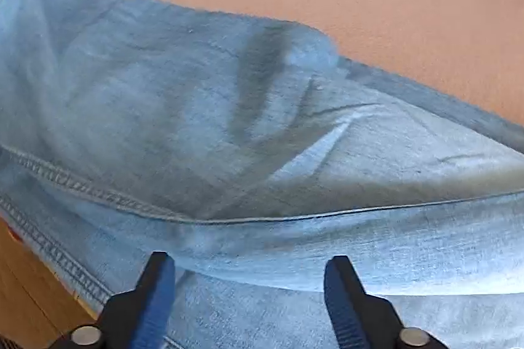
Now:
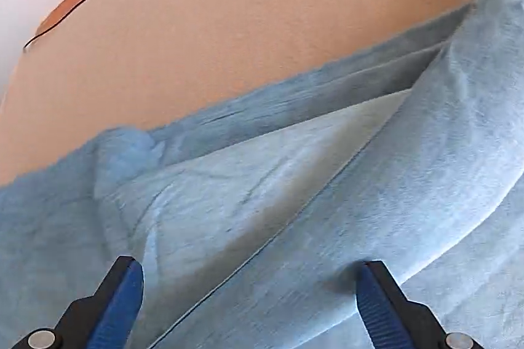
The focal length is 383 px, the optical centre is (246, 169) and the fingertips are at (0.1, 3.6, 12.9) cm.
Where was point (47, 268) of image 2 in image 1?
[143, 85]
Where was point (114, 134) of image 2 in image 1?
[312, 32]
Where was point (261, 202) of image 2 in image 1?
[452, 170]
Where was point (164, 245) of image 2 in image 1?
[347, 144]
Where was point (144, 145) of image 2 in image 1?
[333, 60]
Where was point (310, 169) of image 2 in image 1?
[495, 176]
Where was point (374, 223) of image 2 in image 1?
out of view
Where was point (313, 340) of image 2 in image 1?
[410, 296]
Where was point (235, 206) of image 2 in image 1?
[432, 159]
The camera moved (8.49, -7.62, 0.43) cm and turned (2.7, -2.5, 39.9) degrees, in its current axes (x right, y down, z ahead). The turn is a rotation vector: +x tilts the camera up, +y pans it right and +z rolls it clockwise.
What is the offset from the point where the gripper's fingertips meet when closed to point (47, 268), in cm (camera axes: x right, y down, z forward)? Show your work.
Same point in image 1: (143, 85)
Lens distortion: too large to triangulate
Depth ≈ 26.9 cm
Right of the camera ≈ -16.0 cm
Down from the camera ≈ 8.0 cm
From the fingertips = (right, down, depth) - fingertips = (-16.0, 8.0, 26.9) - (0.1, 3.6, 12.9) = (-16.1, 4.4, 14.0) cm
Would the fingertips close on that exact spot? no
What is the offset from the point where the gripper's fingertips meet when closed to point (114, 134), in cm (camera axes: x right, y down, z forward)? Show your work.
Same point in image 1: (312, 32)
Lens distortion: small
With the camera's turn undone = (312, 32) rotated by (-2.7, 2.5, -39.9) degrees = (231, 35)
Disparity in x = 231 - 114 = 117 px
Pixels from centre = 231 - 246 = -15 px
Depth = (focal length × move right - pixels from centre × move ahead) / disparity = (383 × 8.49 - (-15) × 0.43) / 117 = (3251.67 - (-6.45)) / 117 = 3258.12 / 117 = 27.8 cm
Right of the camera ≈ -10.1 cm
Down from the camera ≈ -2.7 cm
From the fingertips = (right, down, depth) - fingertips = (-10.1, -2.7, 27.8) - (0.1, 3.6, 12.9) = (-10.2, -6.3, 14.9) cm
Would the fingertips close on that exact spot? no
